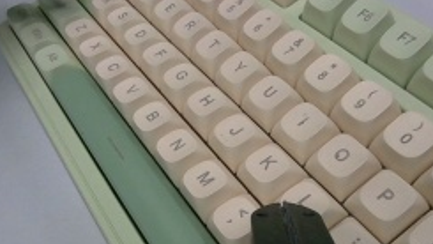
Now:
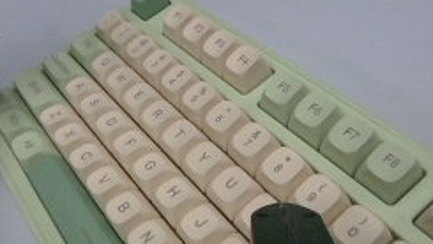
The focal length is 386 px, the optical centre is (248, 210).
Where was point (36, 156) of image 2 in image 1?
[59, 68]
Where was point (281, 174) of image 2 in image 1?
[326, 81]
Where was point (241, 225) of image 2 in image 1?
[278, 136]
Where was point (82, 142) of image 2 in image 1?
[108, 53]
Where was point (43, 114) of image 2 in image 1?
[68, 27]
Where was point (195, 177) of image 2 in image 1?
[229, 87]
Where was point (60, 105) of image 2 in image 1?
[86, 19]
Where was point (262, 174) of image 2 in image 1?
[304, 82]
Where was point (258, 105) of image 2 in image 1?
[300, 17]
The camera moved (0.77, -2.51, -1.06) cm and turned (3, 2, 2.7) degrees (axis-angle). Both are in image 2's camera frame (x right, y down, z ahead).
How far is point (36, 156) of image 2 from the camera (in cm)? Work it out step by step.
Match in image 1: (59, 68)
Lens distortion: small
Without the rotation = (59, 68) rotated by (-3, -2, -2.7) degrees = (39, 98)
Shift in y = 98 - 156 = -58 px
Pixels from centre = 98 - 210 = -112 px
Depth = (focal length * move down - pixels from centre * move ahead) / shift = (386 * (-2.51) - (-112) * (-1.06)) / (-58) = (-968.86 - 118.72) / (-58) = -1087.58 / (-58) = 18.8 cm
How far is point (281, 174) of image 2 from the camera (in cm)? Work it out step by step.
Match in image 1: (326, 81)
Lens distortion: small
Without the rotation = (326, 81) rotated by (-3, -2, -2.7) degrees = (305, 101)
Shift in y = 101 - 174 = -73 px
Pixels from centre = 101 - 210 = -109 px
Depth = (focal length * move down - pixels from centre * move ahead) / shift = (386 * (-2.51) - (-109) * (-1.06)) / (-73) = (-968.86 - 115.54) / (-73) = -1084.4 / (-73) = 14.9 cm
